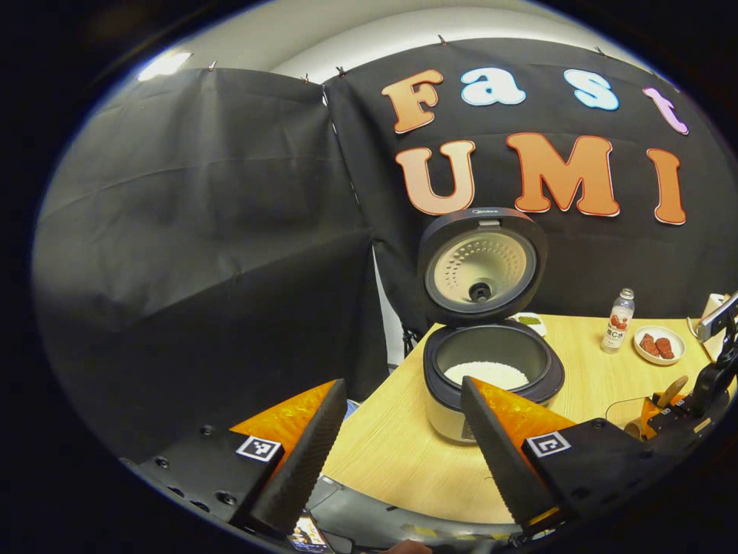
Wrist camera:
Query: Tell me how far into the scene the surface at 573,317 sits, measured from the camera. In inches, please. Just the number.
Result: 23.9
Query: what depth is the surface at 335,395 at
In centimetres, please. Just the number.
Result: 12.8
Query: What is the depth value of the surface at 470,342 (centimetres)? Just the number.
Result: 44.5
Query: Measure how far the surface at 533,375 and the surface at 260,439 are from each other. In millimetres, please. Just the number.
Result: 434
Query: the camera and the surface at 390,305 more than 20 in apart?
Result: Yes
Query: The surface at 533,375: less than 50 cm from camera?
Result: Yes
